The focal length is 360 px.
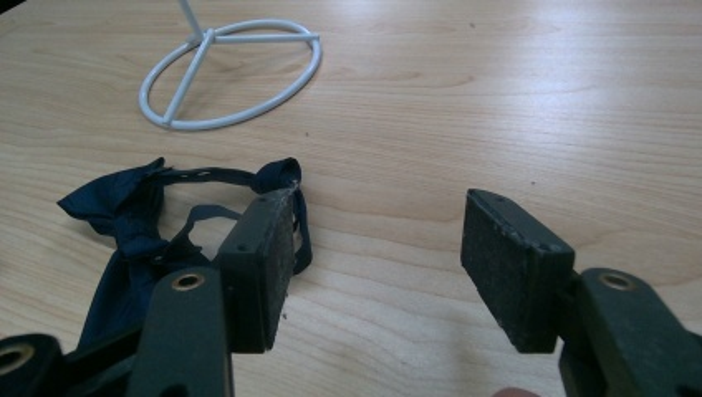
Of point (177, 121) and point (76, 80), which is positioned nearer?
point (177, 121)

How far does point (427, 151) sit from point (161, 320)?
152mm

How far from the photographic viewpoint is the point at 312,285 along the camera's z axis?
0.487 feet

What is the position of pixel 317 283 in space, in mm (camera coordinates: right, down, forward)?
(-14, 35, 148)

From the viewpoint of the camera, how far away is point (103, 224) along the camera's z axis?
6.77 inches

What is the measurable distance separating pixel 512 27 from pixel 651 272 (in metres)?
0.184

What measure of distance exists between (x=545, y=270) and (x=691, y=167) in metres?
0.142

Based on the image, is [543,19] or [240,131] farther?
[543,19]

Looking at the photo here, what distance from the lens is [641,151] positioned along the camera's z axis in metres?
0.164

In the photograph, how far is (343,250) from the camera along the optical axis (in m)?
0.156

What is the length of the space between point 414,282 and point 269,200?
74 millimetres

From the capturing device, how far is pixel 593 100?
18.9cm

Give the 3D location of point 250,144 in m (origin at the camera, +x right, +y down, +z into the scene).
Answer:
(-0.058, -0.031, 0.211)

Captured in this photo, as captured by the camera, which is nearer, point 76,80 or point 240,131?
point 240,131

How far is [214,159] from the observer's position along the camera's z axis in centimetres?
20.7

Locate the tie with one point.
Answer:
(125, 219)

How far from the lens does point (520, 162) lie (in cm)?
17.1

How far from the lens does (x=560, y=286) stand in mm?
70
